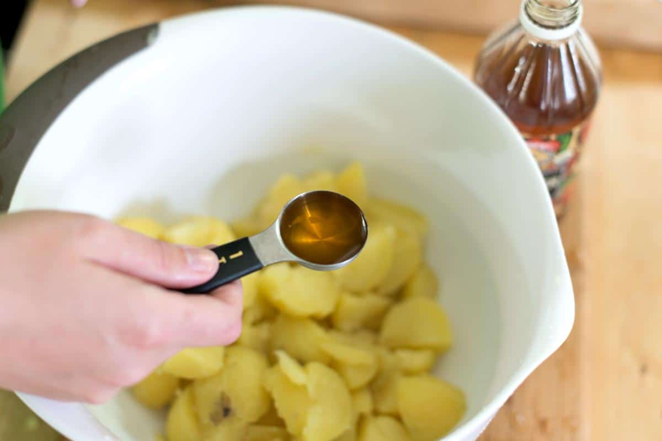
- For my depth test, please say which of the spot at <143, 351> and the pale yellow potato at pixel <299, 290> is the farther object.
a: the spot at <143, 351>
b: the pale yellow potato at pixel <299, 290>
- b
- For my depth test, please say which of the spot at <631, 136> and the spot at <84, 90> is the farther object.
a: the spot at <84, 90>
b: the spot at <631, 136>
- b
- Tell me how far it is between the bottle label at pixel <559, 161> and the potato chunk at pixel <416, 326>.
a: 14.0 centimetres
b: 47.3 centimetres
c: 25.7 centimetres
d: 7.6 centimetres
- a
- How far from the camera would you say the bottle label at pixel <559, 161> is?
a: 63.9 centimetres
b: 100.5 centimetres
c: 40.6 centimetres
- a
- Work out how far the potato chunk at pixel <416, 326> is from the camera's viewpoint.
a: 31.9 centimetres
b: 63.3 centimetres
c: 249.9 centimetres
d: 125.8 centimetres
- b
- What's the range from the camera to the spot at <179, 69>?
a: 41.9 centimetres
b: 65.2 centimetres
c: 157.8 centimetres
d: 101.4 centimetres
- b
